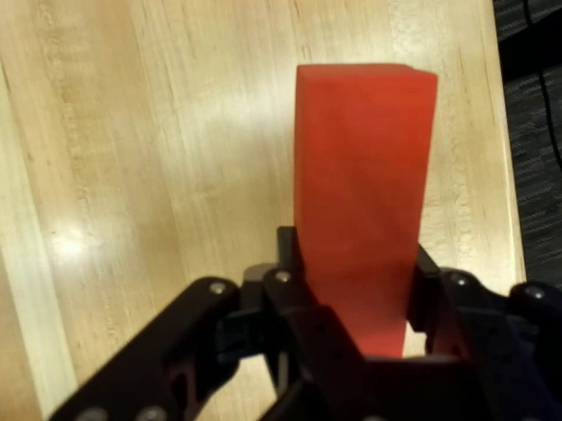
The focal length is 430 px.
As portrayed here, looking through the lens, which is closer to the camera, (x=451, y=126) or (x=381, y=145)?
(x=381, y=145)

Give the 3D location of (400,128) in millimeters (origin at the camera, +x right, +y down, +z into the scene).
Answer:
(34, -24, 124)

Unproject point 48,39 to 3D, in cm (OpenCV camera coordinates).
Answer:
(-12.6, -9.2, 22.9)

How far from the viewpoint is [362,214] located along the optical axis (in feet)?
0.441

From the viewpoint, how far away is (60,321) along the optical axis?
248mm

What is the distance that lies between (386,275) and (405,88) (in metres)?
0.060

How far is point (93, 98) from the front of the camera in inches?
9.13

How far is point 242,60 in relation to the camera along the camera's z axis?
22.6 centimetres

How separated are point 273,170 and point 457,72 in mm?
107

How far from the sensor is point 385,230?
0.137 metres

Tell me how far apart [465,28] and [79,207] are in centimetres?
22.6

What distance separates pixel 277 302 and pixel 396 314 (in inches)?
2.18

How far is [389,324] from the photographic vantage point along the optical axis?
0.490 feet

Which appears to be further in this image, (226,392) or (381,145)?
(226,392)

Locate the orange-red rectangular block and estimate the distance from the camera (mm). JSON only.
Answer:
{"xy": [363, 169], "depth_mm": 129}

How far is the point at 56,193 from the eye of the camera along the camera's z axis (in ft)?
0.785

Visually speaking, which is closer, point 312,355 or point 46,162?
point 312,355

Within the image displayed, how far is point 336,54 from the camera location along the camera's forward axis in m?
0.224
